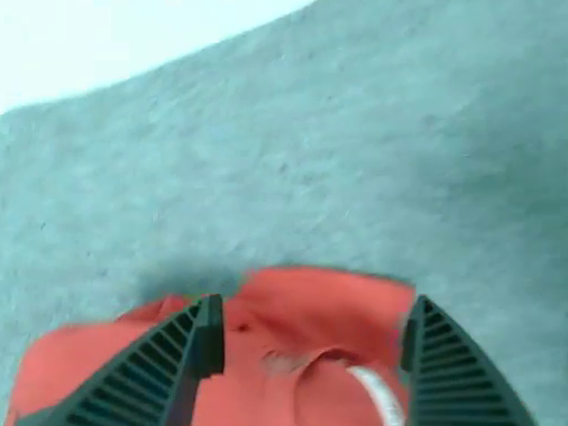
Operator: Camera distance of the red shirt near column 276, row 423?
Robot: ~226 mm
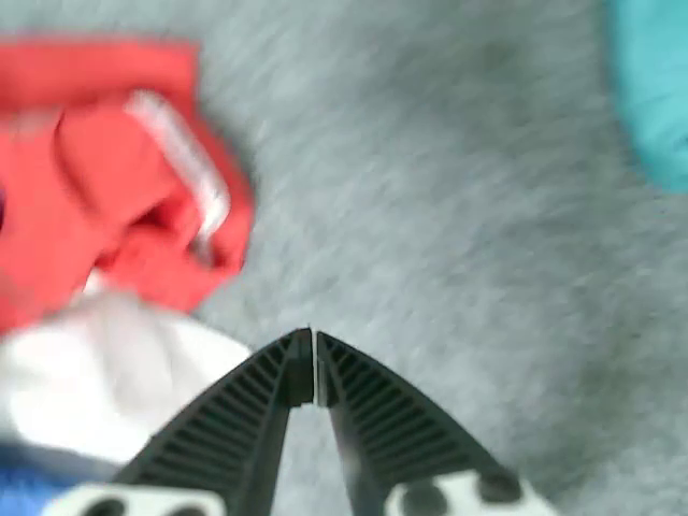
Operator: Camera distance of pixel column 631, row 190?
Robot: ~224 mm
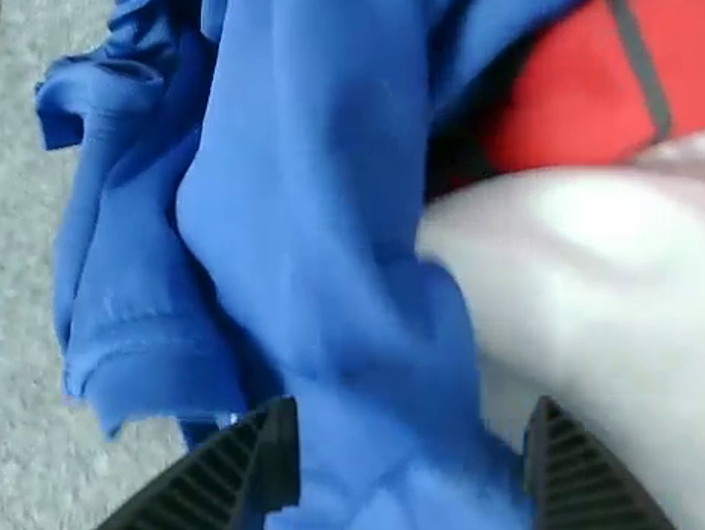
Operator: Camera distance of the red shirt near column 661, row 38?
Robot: ~139 mm
